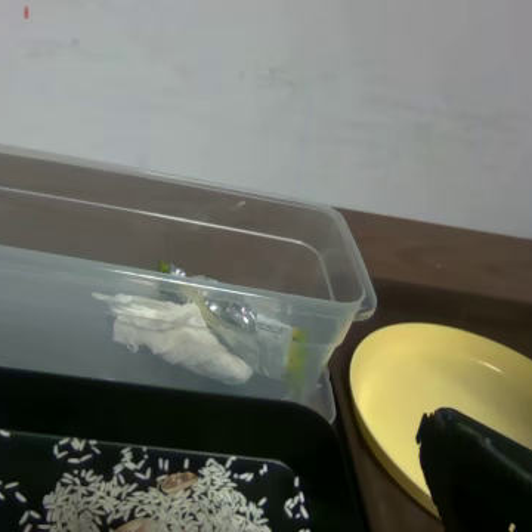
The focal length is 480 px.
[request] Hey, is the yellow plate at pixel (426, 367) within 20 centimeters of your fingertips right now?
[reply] no
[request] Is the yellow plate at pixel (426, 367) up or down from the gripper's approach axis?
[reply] down
